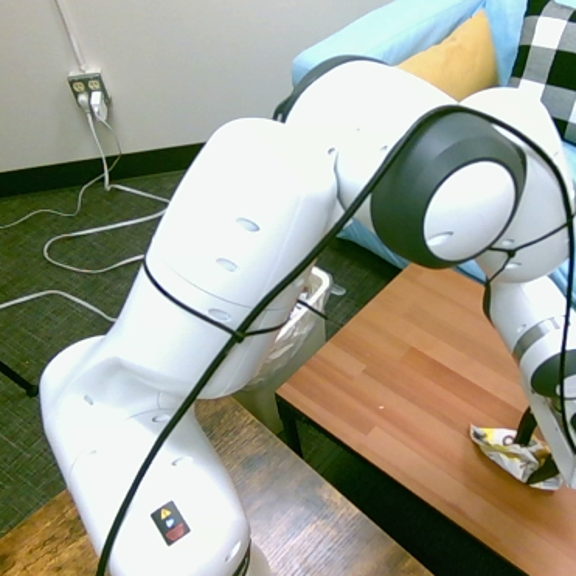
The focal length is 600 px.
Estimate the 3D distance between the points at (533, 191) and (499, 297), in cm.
30.3
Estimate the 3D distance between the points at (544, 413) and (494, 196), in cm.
57.9
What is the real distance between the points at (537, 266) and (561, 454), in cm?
39.1
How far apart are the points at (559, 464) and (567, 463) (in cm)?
1.9
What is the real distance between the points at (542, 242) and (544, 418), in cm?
43.9
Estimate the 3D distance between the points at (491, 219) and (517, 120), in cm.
11.7
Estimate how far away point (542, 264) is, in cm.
53.1
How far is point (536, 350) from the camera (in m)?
0.694
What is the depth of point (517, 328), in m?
0.724
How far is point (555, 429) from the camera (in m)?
0.835
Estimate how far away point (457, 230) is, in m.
0.365
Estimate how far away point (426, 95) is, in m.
0.393
